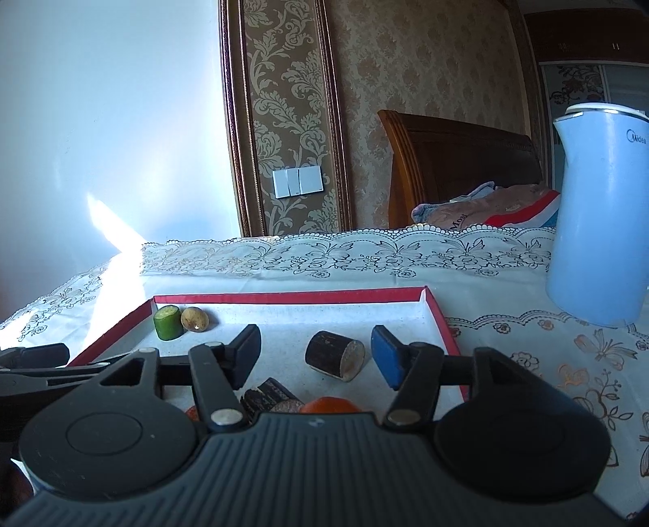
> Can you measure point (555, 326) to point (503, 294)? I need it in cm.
Approx. 8.7 cm.
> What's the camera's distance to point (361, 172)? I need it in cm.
Approx. 114.4 cm.
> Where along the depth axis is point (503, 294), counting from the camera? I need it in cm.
Approx. 30.6 cm.
